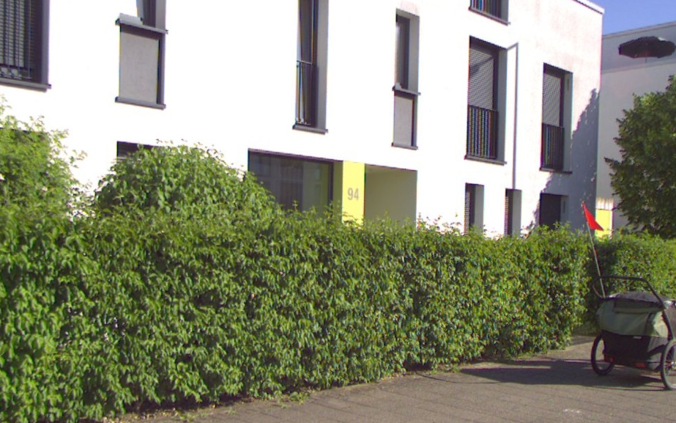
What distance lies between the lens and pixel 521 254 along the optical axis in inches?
361

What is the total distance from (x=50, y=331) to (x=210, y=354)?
1.40m

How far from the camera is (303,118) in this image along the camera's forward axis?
1176cm

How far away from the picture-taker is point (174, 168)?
264 inches

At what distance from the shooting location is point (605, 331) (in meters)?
7.99

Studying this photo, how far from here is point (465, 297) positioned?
8122 mm

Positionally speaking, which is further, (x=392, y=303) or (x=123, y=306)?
(x=392, y=303)

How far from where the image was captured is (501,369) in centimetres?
798

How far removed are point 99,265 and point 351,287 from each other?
263cm

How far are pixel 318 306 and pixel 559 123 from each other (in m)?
13.2

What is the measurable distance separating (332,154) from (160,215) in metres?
6.57

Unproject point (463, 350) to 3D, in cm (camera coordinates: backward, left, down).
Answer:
(-825, -139, 150)

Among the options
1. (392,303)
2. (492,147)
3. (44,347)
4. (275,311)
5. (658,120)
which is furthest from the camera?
(658,120)

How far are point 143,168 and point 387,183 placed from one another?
8060 millimetres

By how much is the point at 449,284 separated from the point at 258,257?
2.70 meters

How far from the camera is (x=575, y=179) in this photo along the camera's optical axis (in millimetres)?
18147

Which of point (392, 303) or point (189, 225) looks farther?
point (392, 303)

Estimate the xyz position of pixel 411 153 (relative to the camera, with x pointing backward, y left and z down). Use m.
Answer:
(-13.48, -1.29, -1.00)

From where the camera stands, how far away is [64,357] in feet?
15.5

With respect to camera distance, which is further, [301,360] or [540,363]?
[540,363]

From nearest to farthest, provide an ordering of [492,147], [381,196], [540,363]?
[540,363] → [381,196] → [492,147]

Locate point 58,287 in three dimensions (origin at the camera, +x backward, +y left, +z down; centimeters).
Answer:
(-476, 190, 50)

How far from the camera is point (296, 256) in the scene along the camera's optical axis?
6279mm
